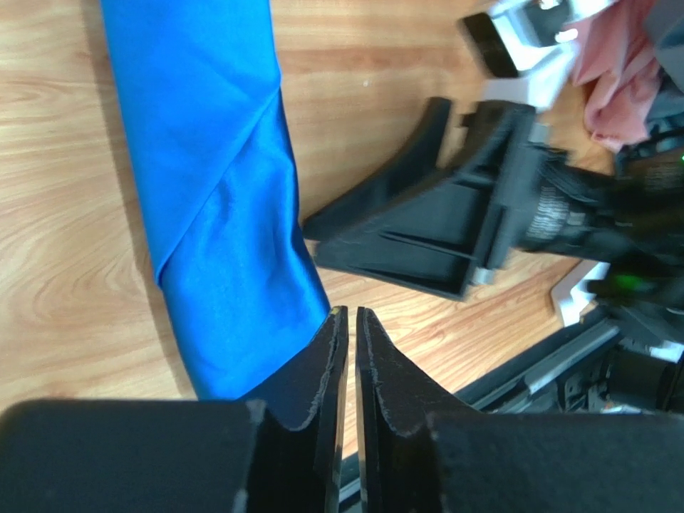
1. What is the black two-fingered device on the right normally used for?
It is used by a robot to grasp and move objects.
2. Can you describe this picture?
A folded blue cloth lies on a light wooden surface, with a black robot gripper beside it and another set of dark gripper fingers at the bottom edge.
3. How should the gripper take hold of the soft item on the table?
Gently pinch an edge and lift
4. does the cloth @ <213, 192> sit further than 50 centimeters away from the lens
Return JSON.
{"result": false}
5. Give an estimate of the distance between the cloth @ <213, 192> and the point at <274, 148>. Use centimetres. Return JSON.
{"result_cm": 4.2}
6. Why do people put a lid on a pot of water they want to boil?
To keep heat in
